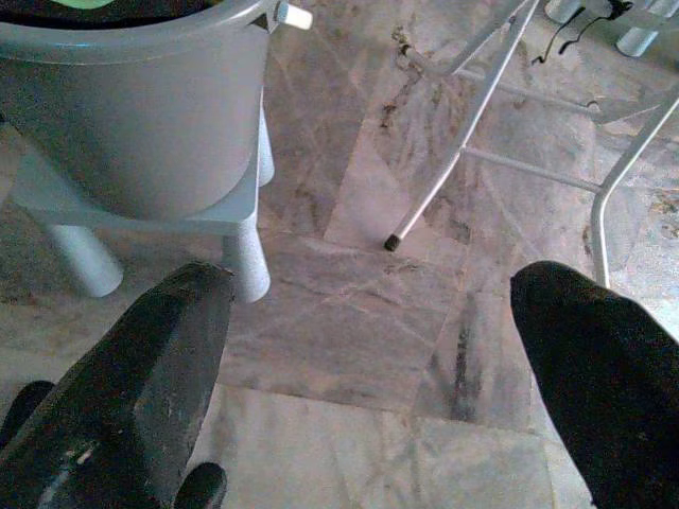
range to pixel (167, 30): 0.27 meters.
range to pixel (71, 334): 0.73 meters.
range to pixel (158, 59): 0.28 meters.
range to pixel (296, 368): 0.79 meters.
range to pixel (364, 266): 0.90 meters.
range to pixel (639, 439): 0.06 meters.
